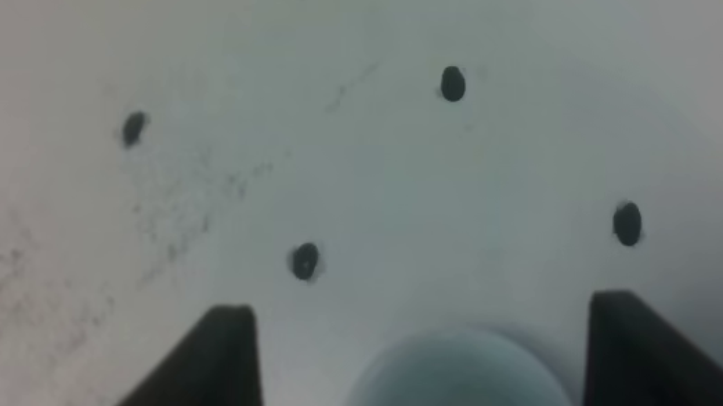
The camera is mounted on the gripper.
how far ahead of the gripper tips is the cup along its axis
Answer:
7.8 cm
Determine, in the wrist camera frame, whether the TCP must shift up or down to point straight at the cup.
Answer:
down
The cup sits on which side of the fingers, left or right?
Answer:
right
